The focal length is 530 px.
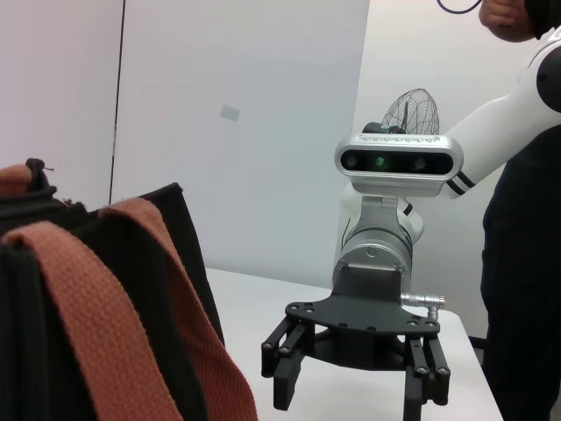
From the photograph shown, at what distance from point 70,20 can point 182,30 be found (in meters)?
0.18

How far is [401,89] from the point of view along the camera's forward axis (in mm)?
2380

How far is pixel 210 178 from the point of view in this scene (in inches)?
35.75

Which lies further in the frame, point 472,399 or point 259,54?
point 259,54

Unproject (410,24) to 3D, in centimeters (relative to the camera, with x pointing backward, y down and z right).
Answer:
(-232.6, -81.2, 58.7)

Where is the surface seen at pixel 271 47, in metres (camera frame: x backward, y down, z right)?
(-0.854, -0.263, -0.006)

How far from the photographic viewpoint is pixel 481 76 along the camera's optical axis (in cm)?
231.7

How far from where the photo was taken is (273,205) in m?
0.90

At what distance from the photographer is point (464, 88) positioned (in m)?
2.34

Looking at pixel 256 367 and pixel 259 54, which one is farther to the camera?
pixel 259 54

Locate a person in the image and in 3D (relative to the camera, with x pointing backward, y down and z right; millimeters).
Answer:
(526,263), at (-1033, 97, 482)

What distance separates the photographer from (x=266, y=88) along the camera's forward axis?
867mm

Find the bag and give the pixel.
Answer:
(174, 263)

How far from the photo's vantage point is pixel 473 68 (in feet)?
7.60

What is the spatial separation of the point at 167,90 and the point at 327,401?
578 millimetres

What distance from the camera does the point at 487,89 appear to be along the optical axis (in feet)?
7.62

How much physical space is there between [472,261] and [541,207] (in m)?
1.54

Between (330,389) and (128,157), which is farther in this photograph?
(128,157)

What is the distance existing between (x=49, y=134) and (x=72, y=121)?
5.4 cm
